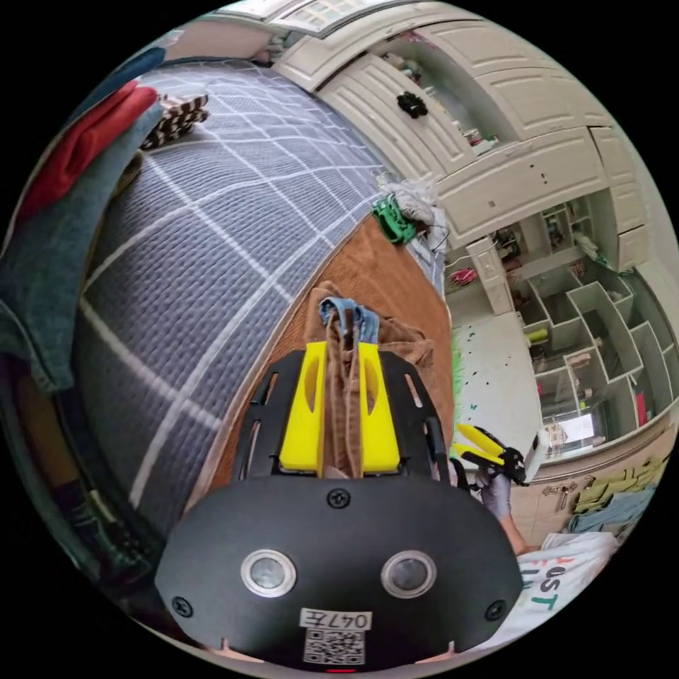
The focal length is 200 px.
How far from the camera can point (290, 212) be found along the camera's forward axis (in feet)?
1.468

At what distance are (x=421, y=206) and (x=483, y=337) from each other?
6.208 feet

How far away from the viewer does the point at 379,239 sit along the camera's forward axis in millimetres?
771

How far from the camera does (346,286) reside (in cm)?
51.8

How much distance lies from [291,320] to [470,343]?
8.727 ft

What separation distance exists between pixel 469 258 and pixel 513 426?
1773 millimetres

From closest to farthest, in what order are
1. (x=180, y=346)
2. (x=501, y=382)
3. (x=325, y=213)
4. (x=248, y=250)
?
(x=180, y=346), (x=248, y=250), (x=325, y=213), (x=501, y=382)

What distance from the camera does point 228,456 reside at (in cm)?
21.7

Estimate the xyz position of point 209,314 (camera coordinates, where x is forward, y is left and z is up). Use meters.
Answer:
(0.259, 0.199, 0.047)

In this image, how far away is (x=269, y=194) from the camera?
1.353ft

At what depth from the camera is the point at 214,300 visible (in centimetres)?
27.0

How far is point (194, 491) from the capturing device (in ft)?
0.564

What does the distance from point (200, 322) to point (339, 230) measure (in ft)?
1.719

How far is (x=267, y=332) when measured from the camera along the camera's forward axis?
1.066 ft

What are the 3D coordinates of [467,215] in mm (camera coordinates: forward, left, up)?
(1432, -1201, 1245)

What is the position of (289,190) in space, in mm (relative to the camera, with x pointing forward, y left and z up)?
(474, 157, 461)

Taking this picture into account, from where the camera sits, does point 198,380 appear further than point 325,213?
No

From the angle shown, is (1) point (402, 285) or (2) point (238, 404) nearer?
(2) point (238, 404)

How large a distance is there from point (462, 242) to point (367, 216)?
4.917 ft

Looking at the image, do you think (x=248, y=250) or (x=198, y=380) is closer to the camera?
(x=198, y=380)

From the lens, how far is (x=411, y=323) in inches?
28.67

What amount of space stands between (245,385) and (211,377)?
0.051 m

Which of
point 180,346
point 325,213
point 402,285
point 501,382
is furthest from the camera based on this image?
point 501,382
